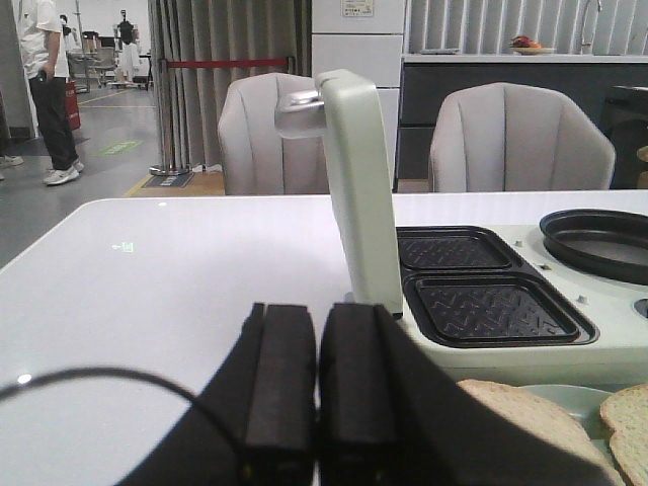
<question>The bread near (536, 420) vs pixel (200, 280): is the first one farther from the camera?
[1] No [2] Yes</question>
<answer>[1]</answer>
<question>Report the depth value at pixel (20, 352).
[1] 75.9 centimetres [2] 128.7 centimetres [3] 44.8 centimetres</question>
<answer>[3]</answer>
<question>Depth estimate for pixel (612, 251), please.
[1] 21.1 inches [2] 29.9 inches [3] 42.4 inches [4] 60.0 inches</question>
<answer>[1]</answer>
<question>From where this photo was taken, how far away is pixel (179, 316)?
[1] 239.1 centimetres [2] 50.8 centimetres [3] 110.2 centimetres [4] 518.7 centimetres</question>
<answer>[2]</answer>
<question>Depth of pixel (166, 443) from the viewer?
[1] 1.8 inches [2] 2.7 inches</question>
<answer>[2]</answer>
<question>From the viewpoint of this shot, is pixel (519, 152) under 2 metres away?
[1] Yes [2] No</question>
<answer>[1]</answer>
